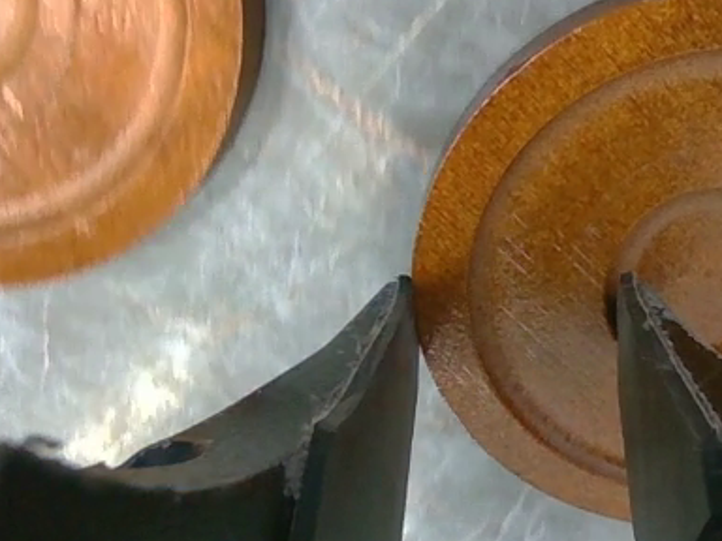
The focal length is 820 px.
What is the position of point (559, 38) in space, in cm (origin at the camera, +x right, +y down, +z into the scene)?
(3.0, -3.6, 12.1)

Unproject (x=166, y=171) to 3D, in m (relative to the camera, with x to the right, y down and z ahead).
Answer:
(-0.032, -0.017, 0.147)

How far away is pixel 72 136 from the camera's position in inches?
5.88

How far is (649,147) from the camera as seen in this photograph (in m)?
0.125

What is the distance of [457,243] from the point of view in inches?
5.40

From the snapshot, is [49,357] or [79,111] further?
[49,357]

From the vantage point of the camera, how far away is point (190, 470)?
72 millimetres

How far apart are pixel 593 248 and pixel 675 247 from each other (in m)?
0.014

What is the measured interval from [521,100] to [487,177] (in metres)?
0.014

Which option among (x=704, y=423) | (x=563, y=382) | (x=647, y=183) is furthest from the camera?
(x=563, y=382)

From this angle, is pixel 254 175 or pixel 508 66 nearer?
pixel 508 66

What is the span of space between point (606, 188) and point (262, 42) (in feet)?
0.209

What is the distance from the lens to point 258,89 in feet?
0.484

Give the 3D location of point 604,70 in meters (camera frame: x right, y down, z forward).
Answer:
(0.038, -0.031, 0.120)

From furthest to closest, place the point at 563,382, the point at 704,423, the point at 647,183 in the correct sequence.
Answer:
the point at 563,382, the point at 647,183, the point at 704,423

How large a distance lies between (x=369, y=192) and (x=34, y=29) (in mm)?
61

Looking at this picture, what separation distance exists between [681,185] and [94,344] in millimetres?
121

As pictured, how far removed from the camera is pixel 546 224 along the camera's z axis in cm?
13.4

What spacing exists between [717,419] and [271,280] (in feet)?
0.334

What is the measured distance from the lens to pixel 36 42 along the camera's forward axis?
0.472 ft

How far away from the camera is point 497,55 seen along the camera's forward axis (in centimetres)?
13.6

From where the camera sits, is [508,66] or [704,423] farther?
[508,66]

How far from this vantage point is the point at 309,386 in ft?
0.322
